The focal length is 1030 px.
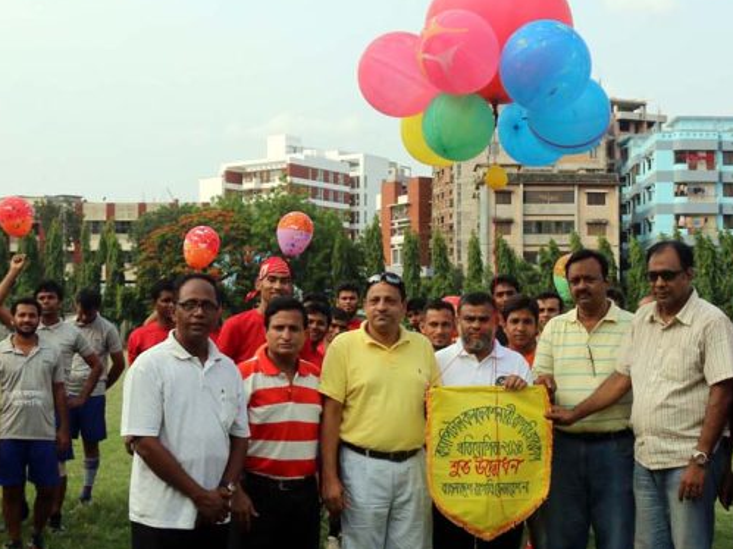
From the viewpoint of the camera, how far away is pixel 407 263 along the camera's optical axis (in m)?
55.7

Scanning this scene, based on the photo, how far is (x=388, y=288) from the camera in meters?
5.36

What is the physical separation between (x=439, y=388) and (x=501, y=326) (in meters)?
2.27

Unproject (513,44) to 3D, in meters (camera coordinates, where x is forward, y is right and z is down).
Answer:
(7.64, 1.10, -1.72)

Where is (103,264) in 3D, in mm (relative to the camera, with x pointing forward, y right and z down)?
(65625, -16166, -578)

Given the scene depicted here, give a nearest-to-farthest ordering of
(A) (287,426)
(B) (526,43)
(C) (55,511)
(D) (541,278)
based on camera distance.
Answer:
1. (A) (287,426)
2. (B) (526,43)
3. (C) (55,511)
4. (D) (541,278)

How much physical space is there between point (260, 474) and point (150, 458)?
28.4 inches

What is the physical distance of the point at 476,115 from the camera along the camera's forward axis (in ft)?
27.4

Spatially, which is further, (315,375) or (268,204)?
(268,204)

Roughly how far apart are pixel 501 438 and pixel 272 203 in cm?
5076

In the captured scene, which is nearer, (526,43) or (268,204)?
(526,43)

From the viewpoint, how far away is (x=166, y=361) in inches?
186

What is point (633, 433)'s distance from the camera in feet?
18.0

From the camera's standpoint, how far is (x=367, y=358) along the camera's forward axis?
5341 mm

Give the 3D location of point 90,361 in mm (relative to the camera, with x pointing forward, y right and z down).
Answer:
(9318, -2413, 771)

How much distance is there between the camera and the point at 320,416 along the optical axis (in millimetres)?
5293

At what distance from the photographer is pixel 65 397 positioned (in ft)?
26.8

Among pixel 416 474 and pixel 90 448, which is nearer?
pixel 416 474

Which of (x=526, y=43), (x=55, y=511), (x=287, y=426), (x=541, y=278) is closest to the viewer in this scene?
(x=287, y=426)

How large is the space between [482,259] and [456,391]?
52852 millimetres

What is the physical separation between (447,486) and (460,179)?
63.1 meters

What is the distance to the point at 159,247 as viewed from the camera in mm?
51032

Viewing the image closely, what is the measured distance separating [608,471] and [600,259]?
46.6 inches
